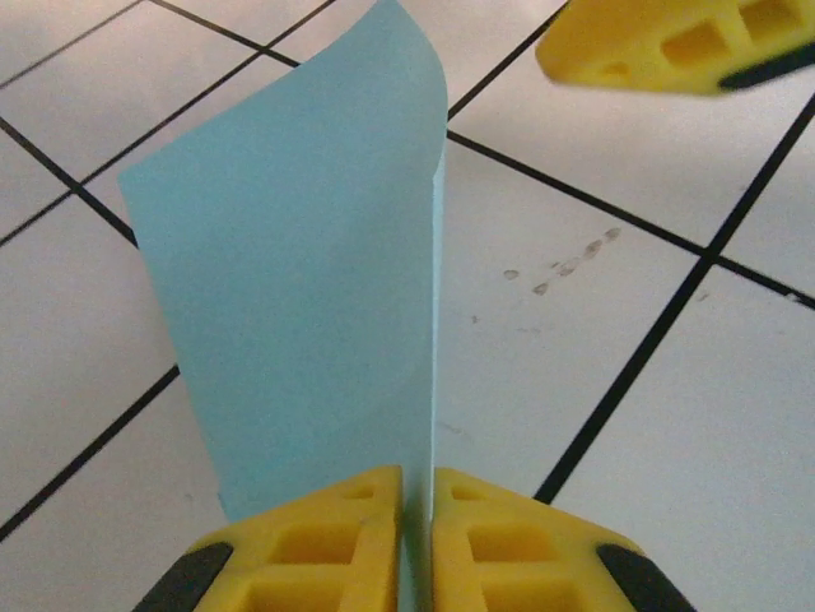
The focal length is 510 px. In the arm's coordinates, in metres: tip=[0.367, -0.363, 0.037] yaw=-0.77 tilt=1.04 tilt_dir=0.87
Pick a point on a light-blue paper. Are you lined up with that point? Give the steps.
Light-blue paper: at (287, 219)
Spot straight below the gripper: (426, 520)
Error right in the image: about -0.043 m
Error up in the image: about 0.093 m
Image right, in the arm's axes = (cos(yaw), sin(yaw)) = (cos(-0.77), sin(-0.77)) = (0.718, -0.696)
Image up, in the arm's axes = (-sin(yaw), cos(yaw)) = (0.696, 0.718)
Move = error right * image right + error up * image up = -0.043 * (0.718, -0.696) + 0.093 * (0.696, 0.718) = (0.034, 0.097) m
New position = tip + move = (0.367, -0.363) + (0.034, 0.097) = (0.401, -0.266) m
Distance to move = sqrt(0.034^2 + 0.097^2) = 0.103 m
Lined up (within 0.02 m)? 0.103 >= 0.02, so no
